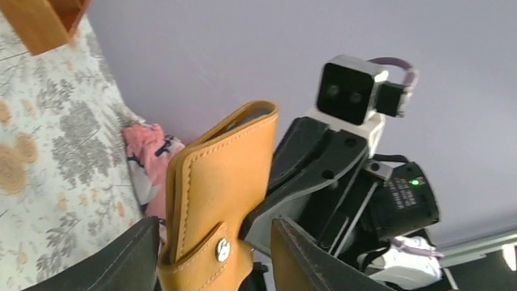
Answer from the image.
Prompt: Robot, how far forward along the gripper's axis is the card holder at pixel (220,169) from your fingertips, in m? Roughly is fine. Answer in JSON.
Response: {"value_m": 0.02}

